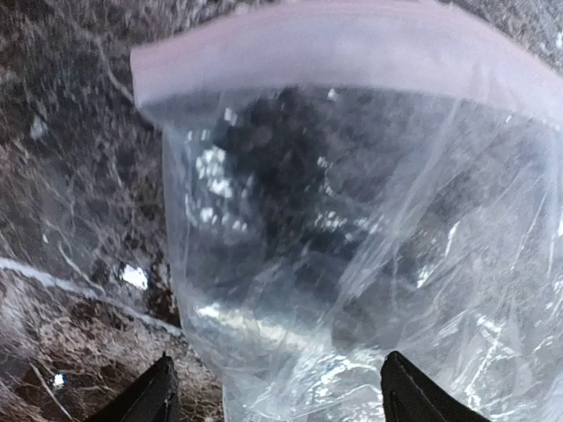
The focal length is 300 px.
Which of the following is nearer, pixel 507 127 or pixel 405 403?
pixel 405 403

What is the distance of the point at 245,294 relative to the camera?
0.365 ft

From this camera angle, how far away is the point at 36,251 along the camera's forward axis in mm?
93

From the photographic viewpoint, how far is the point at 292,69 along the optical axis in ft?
0.315

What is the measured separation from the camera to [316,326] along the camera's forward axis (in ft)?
0.395

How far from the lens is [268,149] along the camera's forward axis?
0.101 meters

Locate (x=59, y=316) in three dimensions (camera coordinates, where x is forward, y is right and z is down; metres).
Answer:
(0.099, -0.090, 0.044)

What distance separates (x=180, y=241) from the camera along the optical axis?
102 millimetres

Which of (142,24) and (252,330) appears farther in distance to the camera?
(252,330)

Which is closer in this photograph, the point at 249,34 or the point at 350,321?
the point at 249,34

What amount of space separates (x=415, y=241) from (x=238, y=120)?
88 millimetres

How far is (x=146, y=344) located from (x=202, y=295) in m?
0.035

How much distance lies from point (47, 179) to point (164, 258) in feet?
0.177

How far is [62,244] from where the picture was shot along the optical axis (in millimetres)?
94

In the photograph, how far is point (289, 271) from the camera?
0.369ft

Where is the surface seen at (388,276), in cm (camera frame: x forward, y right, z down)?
(12.1, 4.9, 2.7)

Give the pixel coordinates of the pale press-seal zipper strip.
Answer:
(352, 40)

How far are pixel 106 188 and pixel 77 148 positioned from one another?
0.018 meters
